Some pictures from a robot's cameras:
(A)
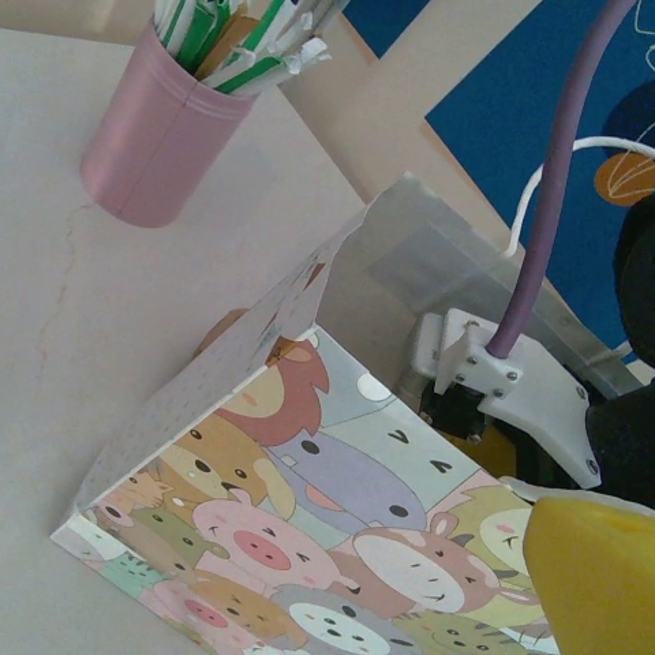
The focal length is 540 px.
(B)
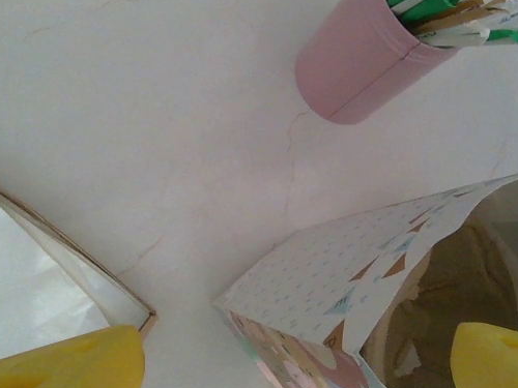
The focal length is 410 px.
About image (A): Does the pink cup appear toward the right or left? left
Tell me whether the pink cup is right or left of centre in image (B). right
